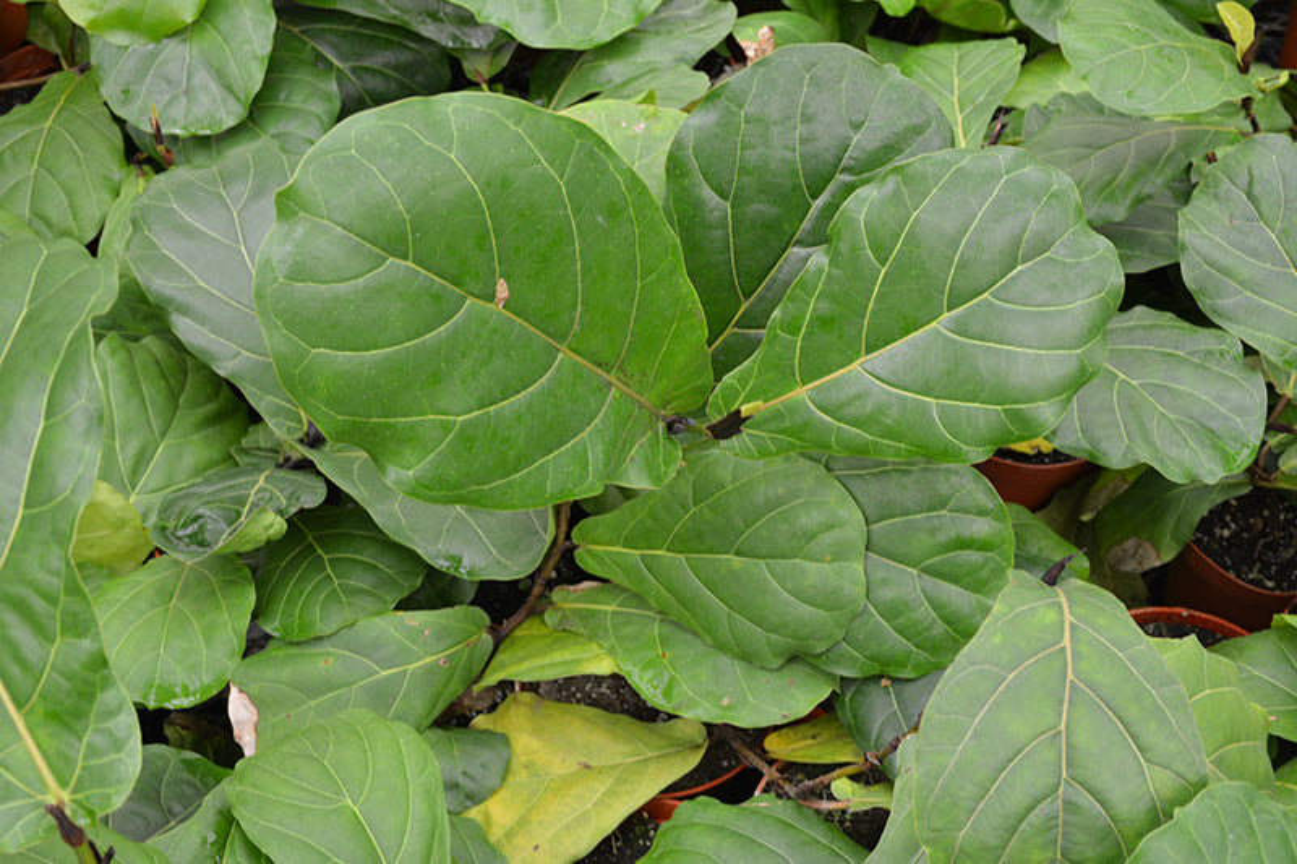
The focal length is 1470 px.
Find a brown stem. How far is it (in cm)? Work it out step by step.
Pixel: (540, 574)
Edge pixels: (498, 644), (571, 503)
Apparent size = √((571 - 498)² + (644 - 503)²) = 159 px
True size ≈ 12.8 cm
Depth = focal length · true size / apparent size = 1470 · 12.8 / 159 = 118.3 cm
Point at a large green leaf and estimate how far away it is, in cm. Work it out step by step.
Pixel: (480, 303)
Edge pixels: (292, 180), (678, 449)
Apparent size = √((678 - 292)² + (449 - 180)²) = 470 px
True size ≈ 29.1 cm
Depth = focal length · true size / apparent size = 1470 · 29.1 / 470 = 91.0 cm
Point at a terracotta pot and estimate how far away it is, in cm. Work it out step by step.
Pixel: (1031, 479)
Edge pixels: (975, 467), (1093, 469)
Apparent size = √((1093 - 975)² + (469 - 467)²) = 118 px
True size ≈ 11.2 cm
Depth = focal length · true size / apparent size = 1470 · 11.2 / 118 = 139.5 cm
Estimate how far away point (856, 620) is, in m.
1.067
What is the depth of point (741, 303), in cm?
109.0
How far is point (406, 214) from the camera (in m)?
0.872
